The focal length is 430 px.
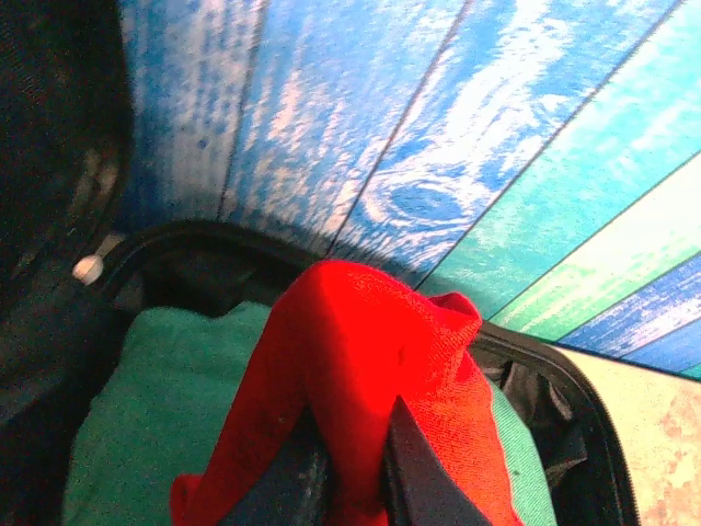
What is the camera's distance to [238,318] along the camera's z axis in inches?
7.93

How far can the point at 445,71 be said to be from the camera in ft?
0.792

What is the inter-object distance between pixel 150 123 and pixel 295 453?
0.271 metres

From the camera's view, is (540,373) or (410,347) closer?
(410,347)

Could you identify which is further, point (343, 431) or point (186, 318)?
point (186, 318)

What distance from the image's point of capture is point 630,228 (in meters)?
0.336

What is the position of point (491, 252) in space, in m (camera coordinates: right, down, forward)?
(0.119, -0.009, 0.366)

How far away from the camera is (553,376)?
29.9 centimetres

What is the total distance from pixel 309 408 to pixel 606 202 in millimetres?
314

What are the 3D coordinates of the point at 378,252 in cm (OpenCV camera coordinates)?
(2.2, -1.0, 37.2)

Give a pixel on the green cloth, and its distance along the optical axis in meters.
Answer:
[163,406], 0.162 meters

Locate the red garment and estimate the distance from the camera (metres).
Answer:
(374, 374), 0.078 metres

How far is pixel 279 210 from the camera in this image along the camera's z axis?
0.336 meters

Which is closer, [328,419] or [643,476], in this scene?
[328,419]

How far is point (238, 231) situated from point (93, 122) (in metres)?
0.090

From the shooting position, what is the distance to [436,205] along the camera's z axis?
1.068ft

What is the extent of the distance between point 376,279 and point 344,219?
256 mm

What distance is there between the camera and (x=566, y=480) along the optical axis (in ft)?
0.931

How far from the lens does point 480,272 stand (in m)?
0.387
